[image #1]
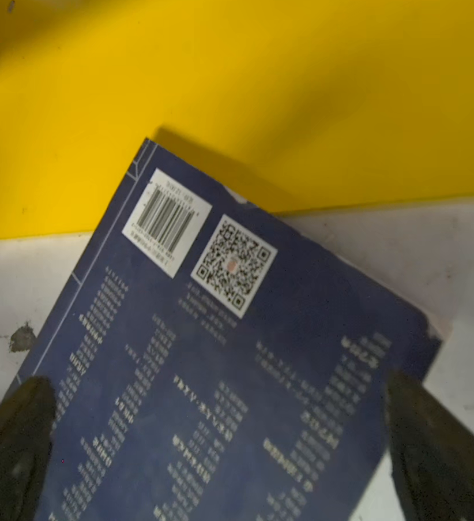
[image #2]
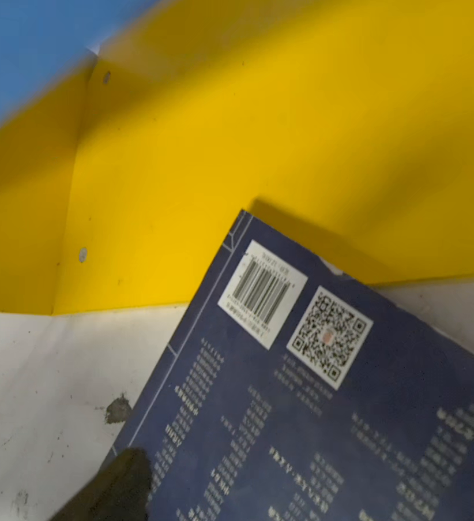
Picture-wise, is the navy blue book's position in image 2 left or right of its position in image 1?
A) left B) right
B
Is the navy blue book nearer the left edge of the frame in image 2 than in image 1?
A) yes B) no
B
